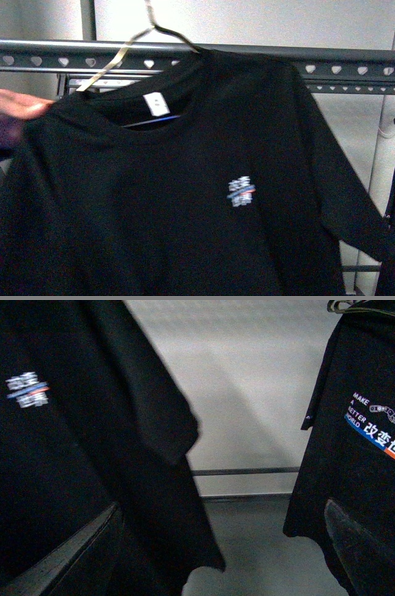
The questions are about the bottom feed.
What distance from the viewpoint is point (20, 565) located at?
0.203 ft

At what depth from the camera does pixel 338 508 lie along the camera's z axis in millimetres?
92

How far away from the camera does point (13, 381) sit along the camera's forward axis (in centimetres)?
23.6

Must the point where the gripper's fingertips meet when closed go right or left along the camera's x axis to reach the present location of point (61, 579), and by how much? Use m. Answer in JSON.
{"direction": "left", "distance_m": 0.045}

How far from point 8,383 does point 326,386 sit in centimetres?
66.5

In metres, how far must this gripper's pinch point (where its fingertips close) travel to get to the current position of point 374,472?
0.63

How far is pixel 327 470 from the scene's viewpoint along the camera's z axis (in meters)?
0.73

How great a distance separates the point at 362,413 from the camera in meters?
0.58

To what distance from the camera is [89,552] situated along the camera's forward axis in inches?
3.08

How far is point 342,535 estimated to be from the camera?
3.48 inches

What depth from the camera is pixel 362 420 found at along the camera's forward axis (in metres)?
0.58

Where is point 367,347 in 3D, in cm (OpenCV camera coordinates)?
(38.1, -23.3, 54.4)

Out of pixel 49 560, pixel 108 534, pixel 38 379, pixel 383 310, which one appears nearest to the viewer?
pixel 49 560

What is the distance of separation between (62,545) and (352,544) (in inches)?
3.64

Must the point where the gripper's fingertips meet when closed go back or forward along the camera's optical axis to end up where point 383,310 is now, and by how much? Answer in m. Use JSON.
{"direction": "forward", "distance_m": 0.377}

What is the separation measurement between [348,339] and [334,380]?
0.309 ft

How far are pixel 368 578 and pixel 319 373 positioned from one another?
0.66 m

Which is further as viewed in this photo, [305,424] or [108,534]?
[305,424]

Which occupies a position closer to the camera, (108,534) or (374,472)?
(108,534)

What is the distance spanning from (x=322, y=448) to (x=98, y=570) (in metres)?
0.75

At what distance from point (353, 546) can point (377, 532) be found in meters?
0.01

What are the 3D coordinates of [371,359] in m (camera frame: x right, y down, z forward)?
(0.386, -0.203, 0.541)

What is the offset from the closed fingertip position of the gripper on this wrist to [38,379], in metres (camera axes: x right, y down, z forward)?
(-0.163, -0.093, 0.137)

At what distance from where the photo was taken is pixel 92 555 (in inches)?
3.13

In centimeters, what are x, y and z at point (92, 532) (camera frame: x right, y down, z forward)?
(-3.4, 2.7, 8.0)

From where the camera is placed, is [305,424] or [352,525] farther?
[305,424]

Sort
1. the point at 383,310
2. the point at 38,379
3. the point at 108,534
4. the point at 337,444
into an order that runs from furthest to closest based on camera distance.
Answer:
the point at 337,444
the point at 383,310
the point at 38,379
the point at 108,534
